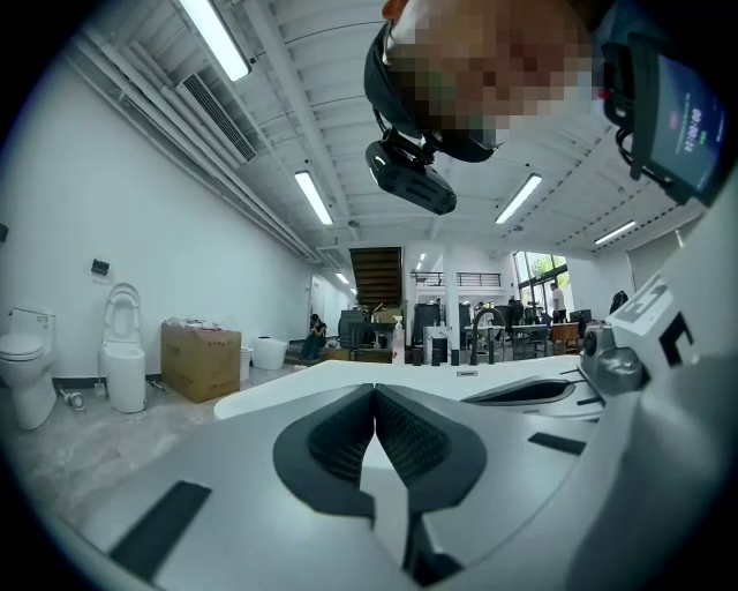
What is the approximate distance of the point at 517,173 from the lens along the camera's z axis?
1.789 meters

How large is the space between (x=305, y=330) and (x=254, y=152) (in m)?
4.125

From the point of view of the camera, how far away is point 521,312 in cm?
349.6

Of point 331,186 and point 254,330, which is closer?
point 331,186

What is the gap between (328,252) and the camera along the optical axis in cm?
444.3

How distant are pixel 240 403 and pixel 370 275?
466.4 cm

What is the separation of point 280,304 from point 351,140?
10.841 ft

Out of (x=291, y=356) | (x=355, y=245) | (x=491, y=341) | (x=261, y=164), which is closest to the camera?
(x=491, y=341)

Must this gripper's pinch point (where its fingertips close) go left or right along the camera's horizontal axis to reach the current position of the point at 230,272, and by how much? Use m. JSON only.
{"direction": "left", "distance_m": 2.208}

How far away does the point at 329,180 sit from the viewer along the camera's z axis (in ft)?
7.034

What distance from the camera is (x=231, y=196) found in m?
2.009

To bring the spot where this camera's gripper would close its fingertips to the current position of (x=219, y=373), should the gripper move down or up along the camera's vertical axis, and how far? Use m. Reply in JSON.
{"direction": "down", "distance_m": 0.689}

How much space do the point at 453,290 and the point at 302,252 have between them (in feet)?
12.066

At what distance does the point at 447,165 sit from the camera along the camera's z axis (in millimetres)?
1952

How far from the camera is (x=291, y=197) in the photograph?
265.5 cm

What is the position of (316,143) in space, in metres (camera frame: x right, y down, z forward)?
(-0.631, -1.736, 1.542)

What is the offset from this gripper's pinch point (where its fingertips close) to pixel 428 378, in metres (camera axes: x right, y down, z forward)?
(0.253, 0.325, 0.642)

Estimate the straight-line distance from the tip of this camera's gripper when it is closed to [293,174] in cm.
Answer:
303.4

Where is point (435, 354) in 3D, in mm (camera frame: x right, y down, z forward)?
(325, 299, 850)

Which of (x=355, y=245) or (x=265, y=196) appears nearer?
(x=265, y=196)

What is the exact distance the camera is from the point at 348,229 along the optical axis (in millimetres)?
3670

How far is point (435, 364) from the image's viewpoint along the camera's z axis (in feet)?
2.756

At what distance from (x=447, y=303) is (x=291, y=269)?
3.677 metres

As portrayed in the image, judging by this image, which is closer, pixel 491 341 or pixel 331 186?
pixel 491 341

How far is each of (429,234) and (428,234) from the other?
0.027 m

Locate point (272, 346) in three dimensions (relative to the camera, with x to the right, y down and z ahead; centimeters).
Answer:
(-162.9, 81.2, 256.8)

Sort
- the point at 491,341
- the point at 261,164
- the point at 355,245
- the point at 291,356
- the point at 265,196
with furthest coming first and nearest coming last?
the point at 355,245, the point at 291,356, the point at 265,196, the point at 261,164, the point at 491,341
